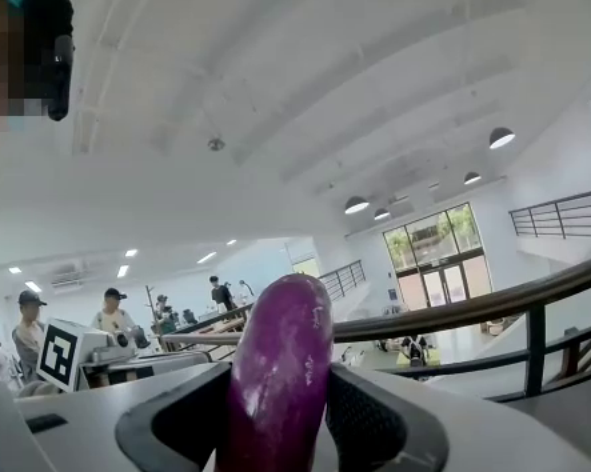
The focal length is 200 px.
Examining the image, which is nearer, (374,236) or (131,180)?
(131,180)

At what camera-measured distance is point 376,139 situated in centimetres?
413.9

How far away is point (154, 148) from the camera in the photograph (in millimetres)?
2426

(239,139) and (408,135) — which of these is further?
(408,135)

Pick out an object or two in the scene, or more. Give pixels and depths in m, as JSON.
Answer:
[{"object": "eggplant", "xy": [276, 431], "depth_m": 0.064}]

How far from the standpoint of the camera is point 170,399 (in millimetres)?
53

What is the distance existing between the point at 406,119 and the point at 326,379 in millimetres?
4907

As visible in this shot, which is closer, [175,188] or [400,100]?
[175,188]

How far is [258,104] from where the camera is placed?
104.34 inches

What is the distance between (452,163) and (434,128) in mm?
1953

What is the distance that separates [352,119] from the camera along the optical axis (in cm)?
350.0

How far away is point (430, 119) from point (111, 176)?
18.568 ft

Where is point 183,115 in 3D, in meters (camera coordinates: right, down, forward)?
(-1.389, -1.590, 2.199)

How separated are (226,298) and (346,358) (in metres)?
3.966

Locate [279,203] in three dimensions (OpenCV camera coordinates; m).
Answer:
(-0.353, -0.737, 4.482)

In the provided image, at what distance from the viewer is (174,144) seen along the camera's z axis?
254.1cm

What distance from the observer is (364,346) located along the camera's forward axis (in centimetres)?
566.3

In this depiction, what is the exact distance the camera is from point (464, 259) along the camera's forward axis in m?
5.620
